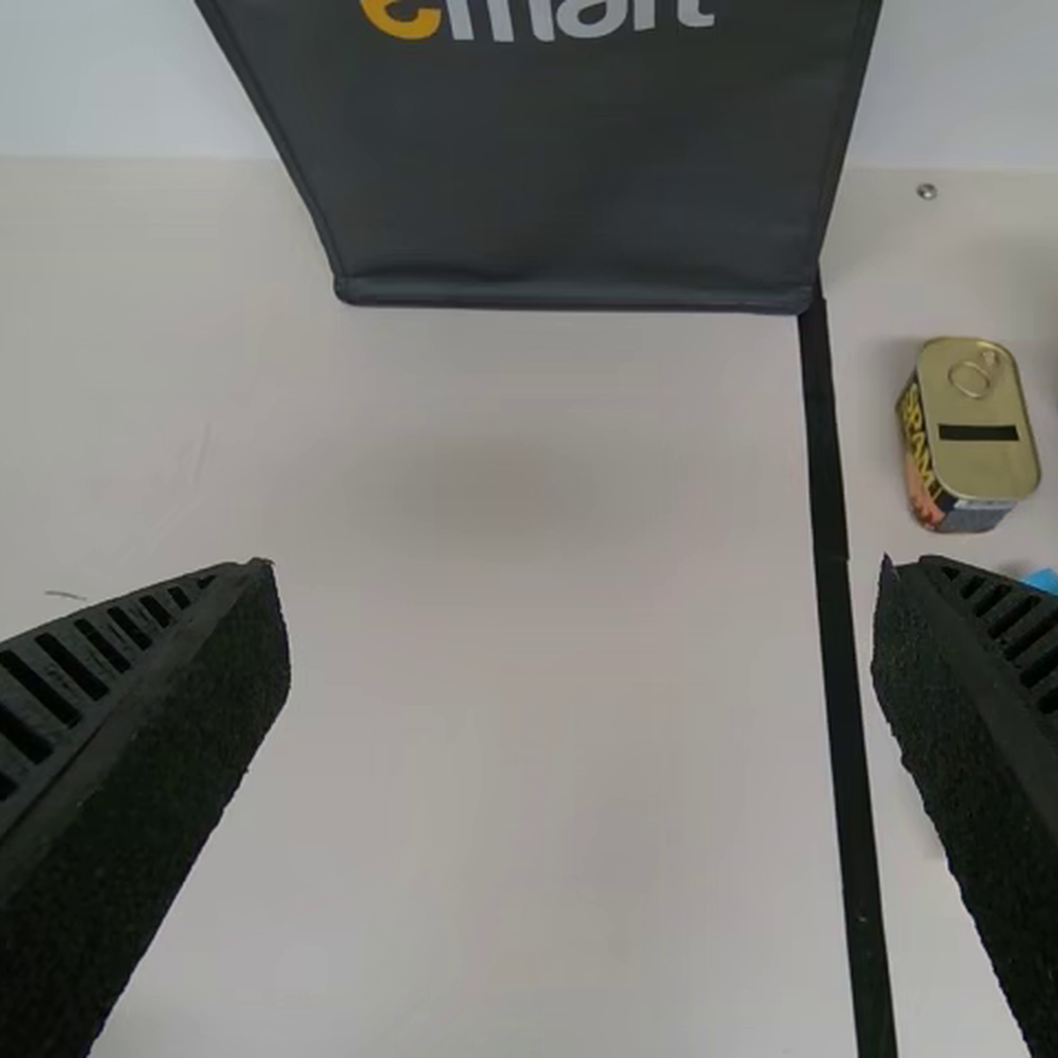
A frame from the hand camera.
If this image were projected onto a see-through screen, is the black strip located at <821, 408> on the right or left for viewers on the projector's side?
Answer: Right.
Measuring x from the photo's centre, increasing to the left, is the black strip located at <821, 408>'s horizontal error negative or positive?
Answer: Negative.
